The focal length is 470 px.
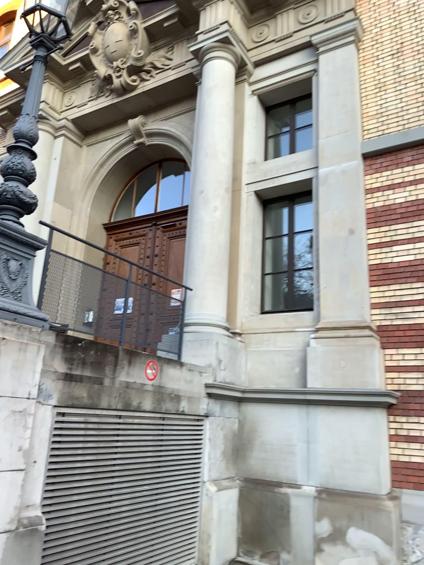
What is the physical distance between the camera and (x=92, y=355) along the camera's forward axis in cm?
391

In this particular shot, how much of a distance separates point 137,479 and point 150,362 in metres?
1.05

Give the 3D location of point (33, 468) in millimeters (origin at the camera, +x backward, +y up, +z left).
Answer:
(-3287, -1345, 1250)

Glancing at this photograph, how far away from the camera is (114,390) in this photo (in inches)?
163

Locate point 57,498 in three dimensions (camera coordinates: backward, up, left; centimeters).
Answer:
(-351, -167, 115)

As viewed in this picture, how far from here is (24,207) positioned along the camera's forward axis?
150 inches

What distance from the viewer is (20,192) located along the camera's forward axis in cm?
381

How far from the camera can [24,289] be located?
11.9 feet

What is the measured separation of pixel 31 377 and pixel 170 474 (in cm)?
206

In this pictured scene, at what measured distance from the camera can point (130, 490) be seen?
4.16m

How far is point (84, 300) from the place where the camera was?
4578mm

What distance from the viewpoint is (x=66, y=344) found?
3674mm

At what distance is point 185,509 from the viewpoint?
483 cm

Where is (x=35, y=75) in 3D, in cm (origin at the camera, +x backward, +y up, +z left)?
(-418, 180, 157)
